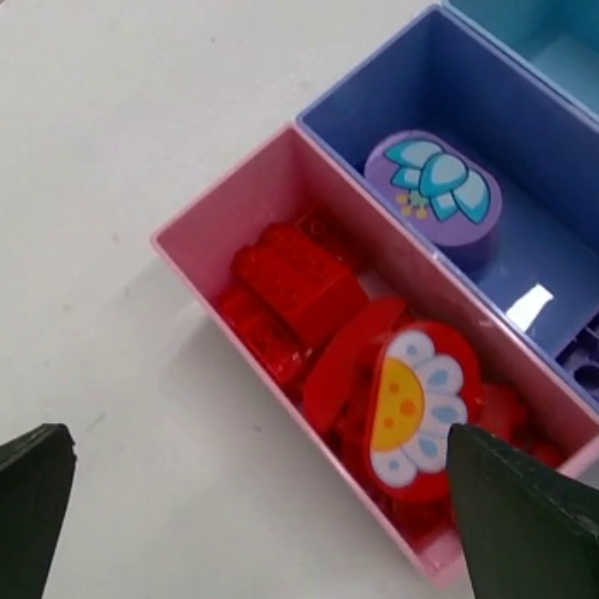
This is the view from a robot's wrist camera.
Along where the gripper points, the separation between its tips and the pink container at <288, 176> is 15.9 centimetres.
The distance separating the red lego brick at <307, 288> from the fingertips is 12.7 centimetres.
